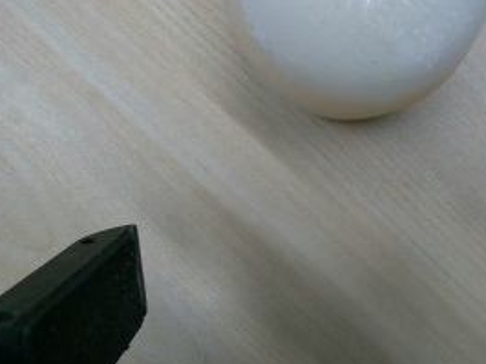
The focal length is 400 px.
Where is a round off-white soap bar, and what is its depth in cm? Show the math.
Pixel: (353, 53)
Opposite edges: (245, 56), (463, 56)
Size in the image = 463 − 245 = 218 px
Physical size ≈ 5.1 cm
Distance = focal length × physical size ÷ size in the image = 400 × 5.1 ÷ 218 = 9.4 cm
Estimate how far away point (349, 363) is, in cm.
13.8
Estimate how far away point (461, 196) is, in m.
0.133
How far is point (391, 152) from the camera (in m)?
0.131
